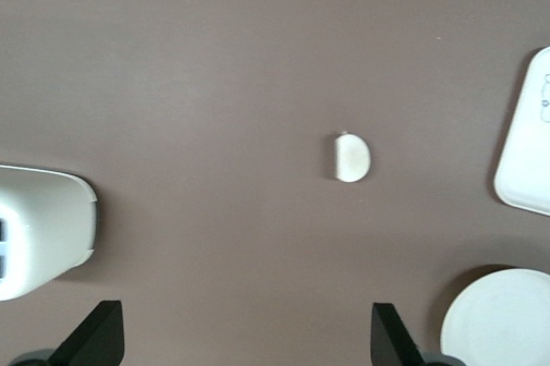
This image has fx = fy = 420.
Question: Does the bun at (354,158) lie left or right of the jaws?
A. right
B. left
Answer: A.

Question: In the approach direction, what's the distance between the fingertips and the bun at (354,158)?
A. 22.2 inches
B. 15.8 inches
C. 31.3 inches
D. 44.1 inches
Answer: B.

